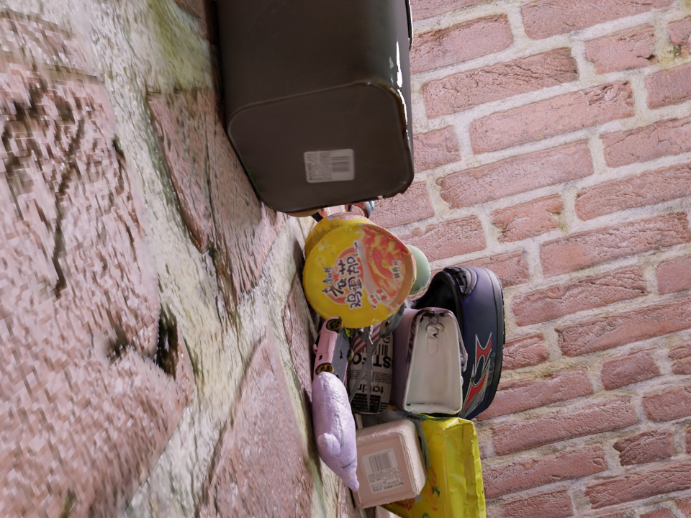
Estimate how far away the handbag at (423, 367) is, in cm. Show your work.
Edge pixels: (428, 307), (428, 414)
Physical size ≈ 15.6 cm
Size in pixels = 414 − 307 = 107 px
Focal length ≈ 660 px
Distance from the camera = focal length × physical size ÷ size in pixels = 660 × 15.6 ÷ 107 = 96.2 cm
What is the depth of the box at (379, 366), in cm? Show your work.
Edge pixels: (374, 324), (371, 414)
Physical size ≈ 13.1 cm
Size in pixels = √((374 − 371)² + (414 − 324)²) = 90 px
Distance from the camera = focal length × physical size ÷ size in pixels = 660 × 13.1 ÷ 90 = 96.1 cm
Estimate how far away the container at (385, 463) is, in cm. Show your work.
Edge pixels: (389, 421), (389, 503)
Physical size ≈ 10.1 cm
Size in pixels = 503 − 421 = 82 px
Distance from the camera = focal length × physical size ÷ size in pixels = 660 × 10.1 ÷ 82 = 81.3 cm
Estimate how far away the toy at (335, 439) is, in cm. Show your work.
Edge pixels: (333, 374), (343, 482)
Physical size ≈ 10.3 cm
Size in pixels = √((343 − 333)² + (482 − 374)²) = 108 px
Distance from the camera = focal length × physical size ÷ size in pixels = 660 × 10.3 ÷ 108 = 62.9 cm
